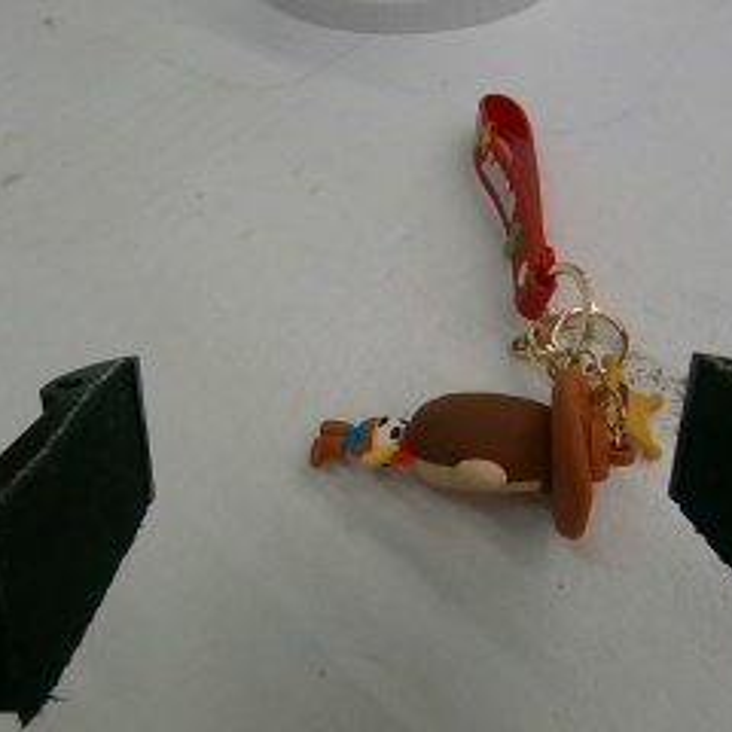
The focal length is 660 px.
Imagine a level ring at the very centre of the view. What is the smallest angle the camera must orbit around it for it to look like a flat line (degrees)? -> Approximately 52°.
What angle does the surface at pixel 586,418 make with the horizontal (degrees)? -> Approximately 49°.
